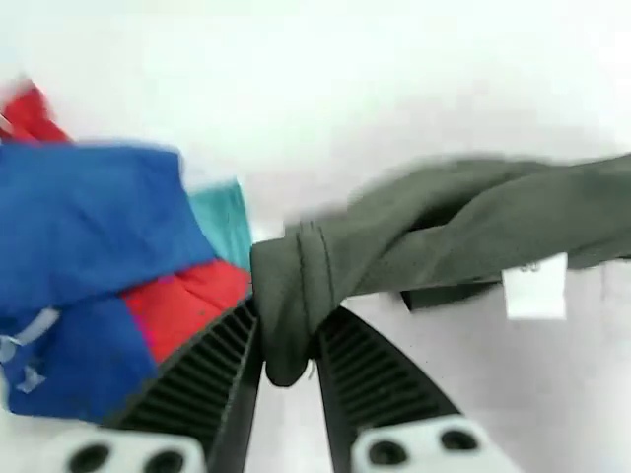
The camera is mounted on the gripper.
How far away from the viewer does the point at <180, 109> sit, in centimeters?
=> About 39.1 centimeters.
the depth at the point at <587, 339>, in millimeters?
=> About 307 millimeters.
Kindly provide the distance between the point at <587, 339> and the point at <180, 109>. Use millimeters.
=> About 364 millimeters.
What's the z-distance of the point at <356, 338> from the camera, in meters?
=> About 0.109 meters.
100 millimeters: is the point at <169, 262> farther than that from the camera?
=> Yep.
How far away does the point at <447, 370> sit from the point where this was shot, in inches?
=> About 12.4 inches.
